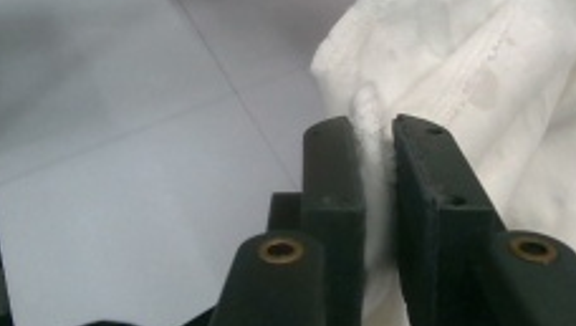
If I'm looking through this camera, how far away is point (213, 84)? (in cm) 25.1 centimeters
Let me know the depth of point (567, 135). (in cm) 19.8 centimeters
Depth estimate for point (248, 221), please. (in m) 0.209 meters
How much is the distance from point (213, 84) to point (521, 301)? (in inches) 8.1 inches
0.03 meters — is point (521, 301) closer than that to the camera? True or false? false
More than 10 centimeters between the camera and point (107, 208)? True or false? true
